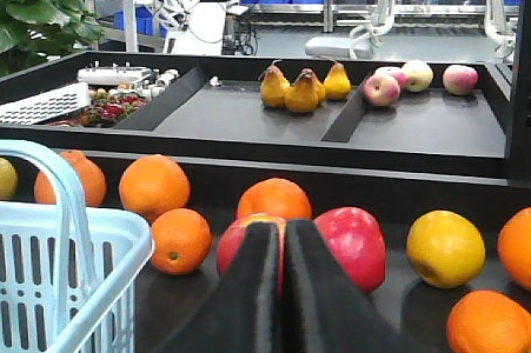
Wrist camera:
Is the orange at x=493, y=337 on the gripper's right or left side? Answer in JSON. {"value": "right"}
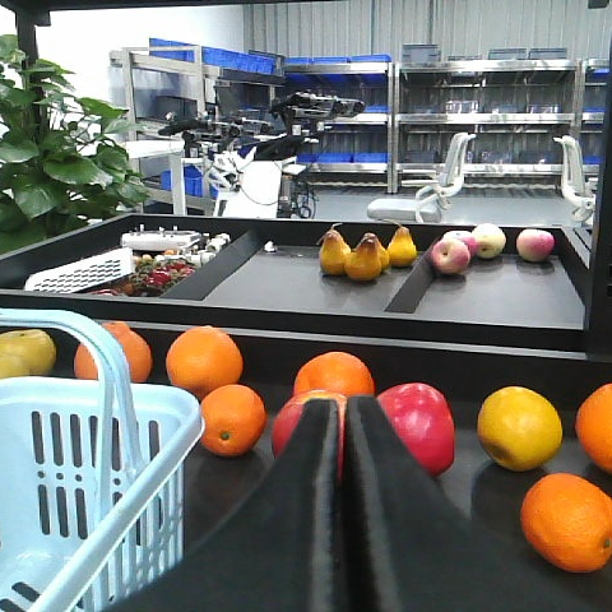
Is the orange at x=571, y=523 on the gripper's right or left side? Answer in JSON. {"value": "right"}
